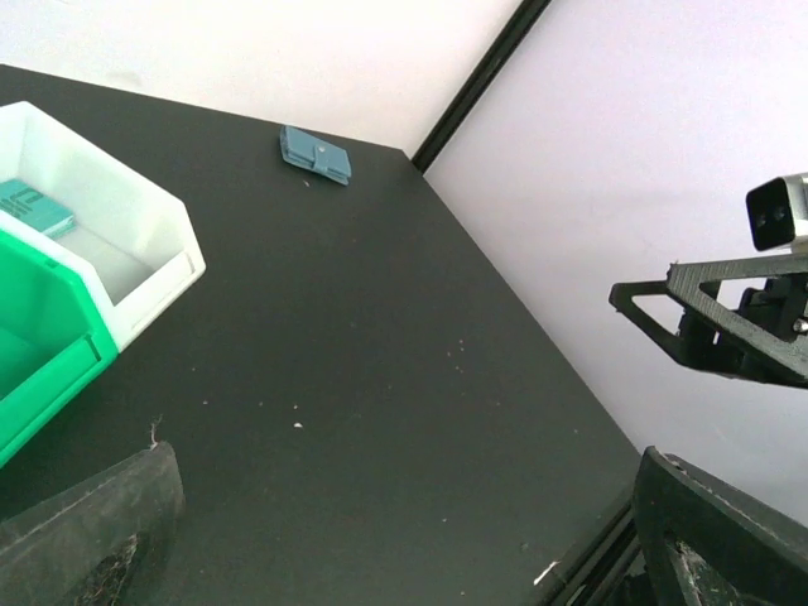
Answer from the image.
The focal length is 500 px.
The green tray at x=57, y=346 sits 33cm from the camera.
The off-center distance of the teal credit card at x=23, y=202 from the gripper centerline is 31cm left.
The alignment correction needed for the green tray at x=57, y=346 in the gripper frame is 24cm left and 10cm down.
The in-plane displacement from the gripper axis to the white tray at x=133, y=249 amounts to 24cm left and 7cm down.
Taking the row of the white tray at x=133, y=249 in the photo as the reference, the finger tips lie below it.
